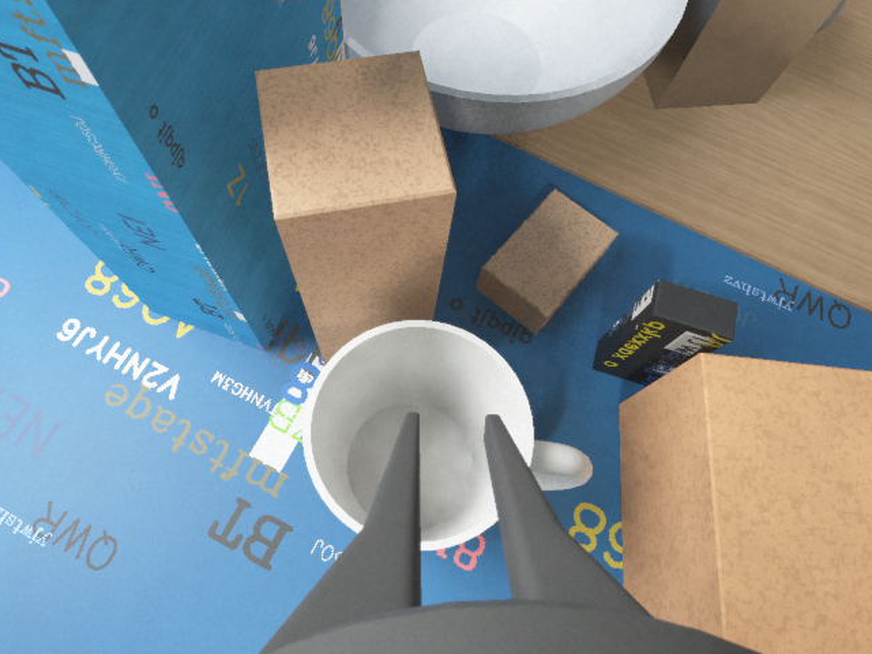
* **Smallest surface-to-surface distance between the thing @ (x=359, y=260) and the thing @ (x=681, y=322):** 80mm
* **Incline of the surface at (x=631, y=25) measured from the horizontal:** 54°
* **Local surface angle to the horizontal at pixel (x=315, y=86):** 0°
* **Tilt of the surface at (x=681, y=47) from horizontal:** 90°
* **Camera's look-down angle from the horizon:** 69°
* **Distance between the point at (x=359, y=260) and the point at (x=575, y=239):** 147mm
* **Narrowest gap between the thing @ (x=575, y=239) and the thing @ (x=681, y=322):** 25mm
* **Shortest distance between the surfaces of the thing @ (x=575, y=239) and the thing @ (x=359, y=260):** 33mm
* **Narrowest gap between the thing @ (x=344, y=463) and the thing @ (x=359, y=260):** 9mm
